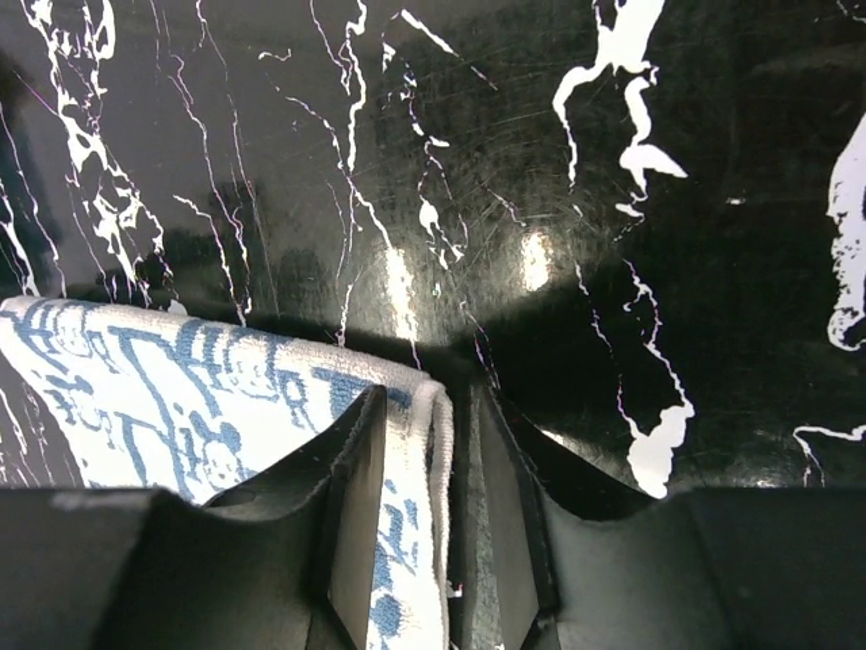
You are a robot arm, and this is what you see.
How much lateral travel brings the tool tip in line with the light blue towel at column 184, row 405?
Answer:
104 mm left
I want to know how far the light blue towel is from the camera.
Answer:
220 mm
